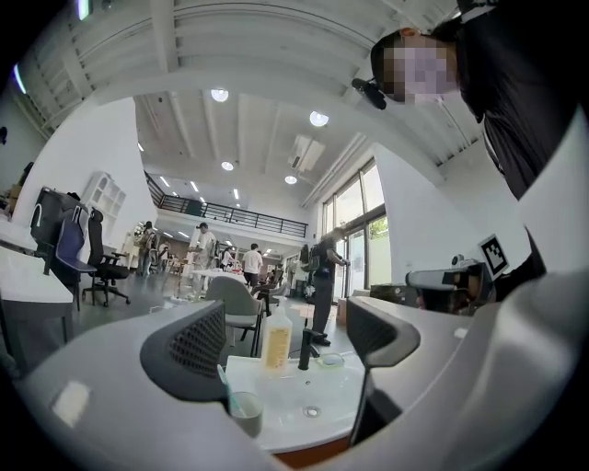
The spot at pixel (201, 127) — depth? around 4.46 m
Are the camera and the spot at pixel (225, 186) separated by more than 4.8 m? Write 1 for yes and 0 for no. 1
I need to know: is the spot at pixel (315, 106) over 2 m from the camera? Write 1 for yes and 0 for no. 0
